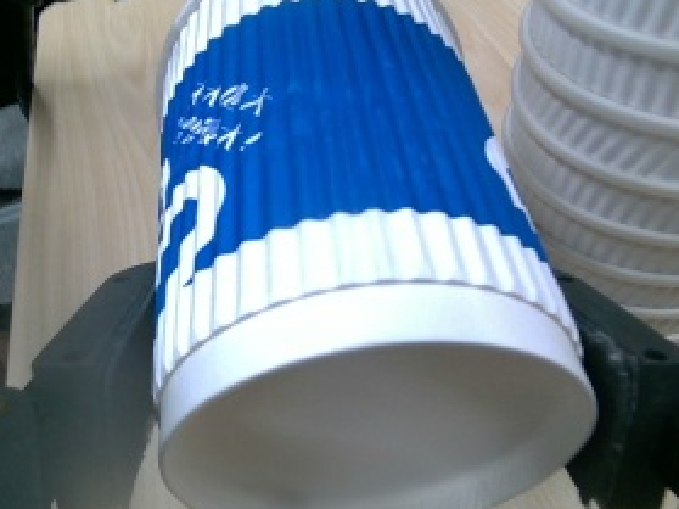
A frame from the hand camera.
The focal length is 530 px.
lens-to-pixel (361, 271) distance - 2 inches
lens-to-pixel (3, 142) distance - 59 inches
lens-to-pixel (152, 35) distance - 14 inches
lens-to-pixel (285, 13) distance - 3 inches
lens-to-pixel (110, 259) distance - 9 inches
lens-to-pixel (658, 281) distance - 5 inches
